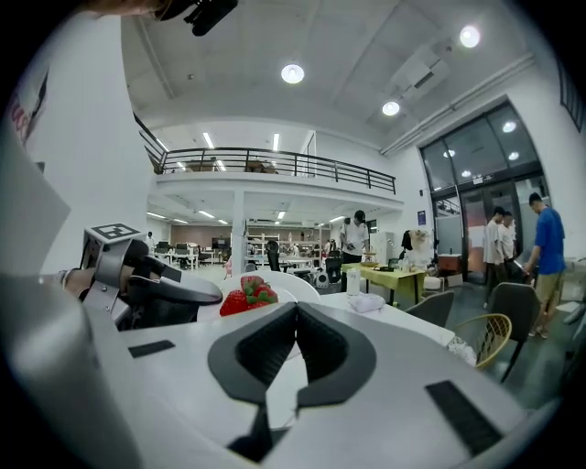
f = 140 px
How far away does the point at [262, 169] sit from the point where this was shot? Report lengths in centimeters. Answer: Approx. 376.2 centimeters.
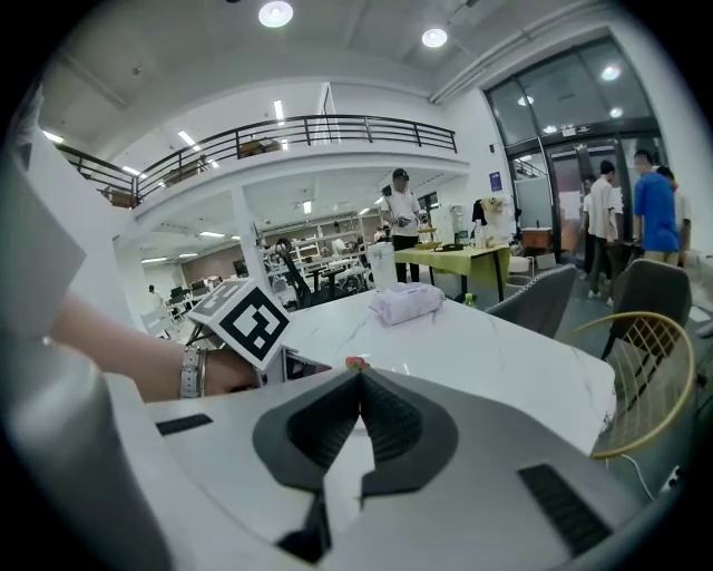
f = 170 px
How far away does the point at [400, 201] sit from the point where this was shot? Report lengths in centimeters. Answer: Approx. 205.7 centimeters.
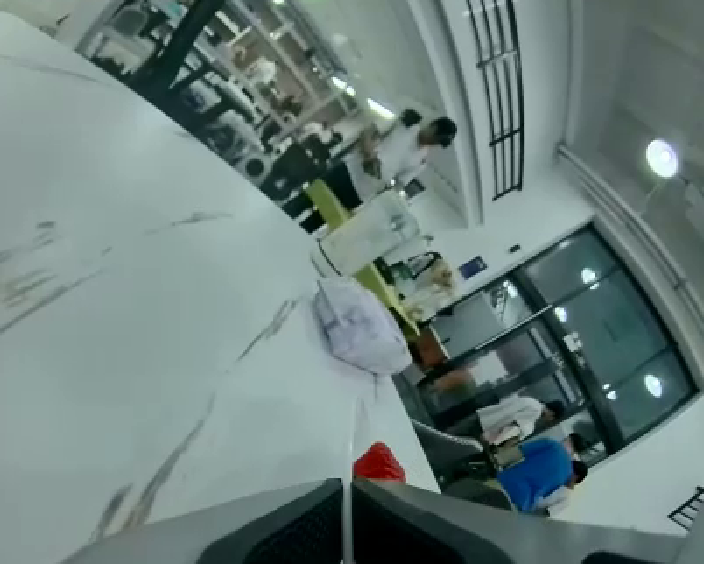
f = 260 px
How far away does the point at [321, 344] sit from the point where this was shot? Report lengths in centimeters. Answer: Approx. 30.5 centimeters.
